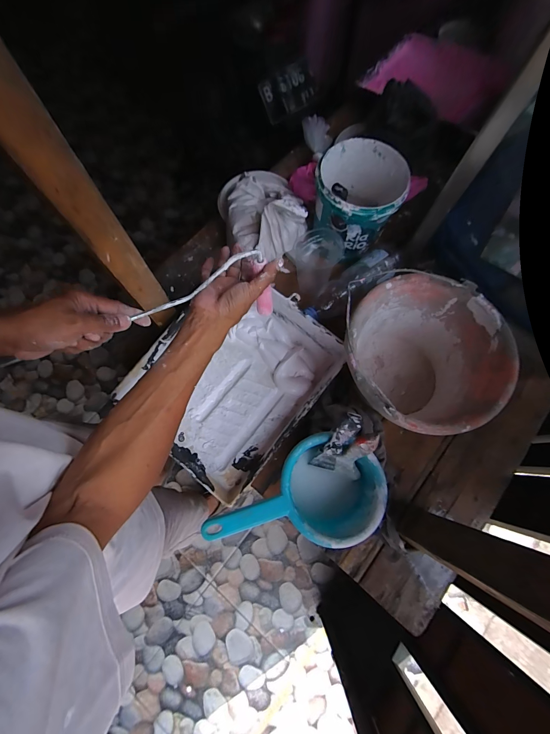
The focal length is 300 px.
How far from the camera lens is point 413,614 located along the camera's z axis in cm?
48.4

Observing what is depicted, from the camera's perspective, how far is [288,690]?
1.039 m

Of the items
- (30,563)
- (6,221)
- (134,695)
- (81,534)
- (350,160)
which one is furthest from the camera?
(6,221)

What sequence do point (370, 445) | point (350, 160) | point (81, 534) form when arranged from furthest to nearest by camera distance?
point (350, 160) > point (370, 445) > point (81, 534)

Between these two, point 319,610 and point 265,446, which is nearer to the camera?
point 265,446

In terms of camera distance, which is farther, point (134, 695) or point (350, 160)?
point (134, 695)

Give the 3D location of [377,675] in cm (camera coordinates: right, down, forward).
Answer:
(25.6, 76.7, 74.2)

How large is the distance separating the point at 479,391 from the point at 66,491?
543mm

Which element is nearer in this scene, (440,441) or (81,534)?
(81,534)

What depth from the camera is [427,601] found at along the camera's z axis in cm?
48.5

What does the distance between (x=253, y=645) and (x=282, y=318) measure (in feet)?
3.908

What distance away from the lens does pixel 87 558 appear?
0.227 metres

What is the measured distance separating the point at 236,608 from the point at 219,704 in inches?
11.16

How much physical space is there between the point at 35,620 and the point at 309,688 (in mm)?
1347

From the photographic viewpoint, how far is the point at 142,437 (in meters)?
0.301

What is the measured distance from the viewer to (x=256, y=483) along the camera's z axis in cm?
53.4

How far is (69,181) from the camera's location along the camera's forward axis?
28.2 cm

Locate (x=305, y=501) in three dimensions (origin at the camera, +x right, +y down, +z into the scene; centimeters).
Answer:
(5.0, 21.7, 48.3)

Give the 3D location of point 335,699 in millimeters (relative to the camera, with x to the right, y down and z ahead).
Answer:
(216, 1189, 1067)

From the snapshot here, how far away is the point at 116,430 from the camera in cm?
29.9

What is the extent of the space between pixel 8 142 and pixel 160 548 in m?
0.520

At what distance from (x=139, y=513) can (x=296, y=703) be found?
1156 millimetres

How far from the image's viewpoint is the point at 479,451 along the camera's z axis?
561mm
